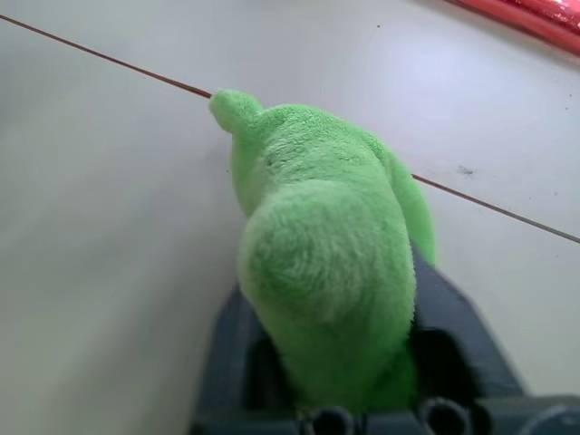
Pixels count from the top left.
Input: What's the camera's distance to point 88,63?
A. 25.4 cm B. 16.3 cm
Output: B.
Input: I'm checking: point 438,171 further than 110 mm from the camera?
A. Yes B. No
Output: A.
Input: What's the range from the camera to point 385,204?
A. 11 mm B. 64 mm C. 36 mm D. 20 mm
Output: B.
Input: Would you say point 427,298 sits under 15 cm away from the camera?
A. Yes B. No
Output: A.
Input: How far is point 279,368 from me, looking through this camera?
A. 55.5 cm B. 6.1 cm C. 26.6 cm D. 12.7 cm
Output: B.
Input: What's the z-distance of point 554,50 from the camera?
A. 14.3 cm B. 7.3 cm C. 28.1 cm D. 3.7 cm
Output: C.
